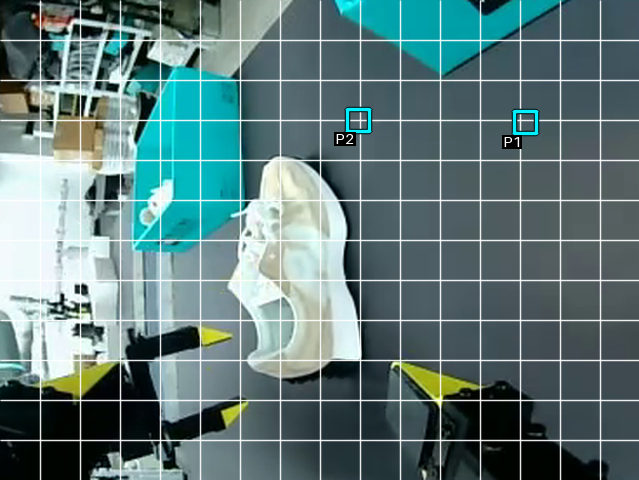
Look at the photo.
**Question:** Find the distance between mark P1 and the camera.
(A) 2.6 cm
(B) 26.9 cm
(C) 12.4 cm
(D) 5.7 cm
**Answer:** B

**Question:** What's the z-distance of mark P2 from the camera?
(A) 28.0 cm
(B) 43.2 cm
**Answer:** B

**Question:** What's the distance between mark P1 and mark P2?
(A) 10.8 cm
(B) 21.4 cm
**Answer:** B

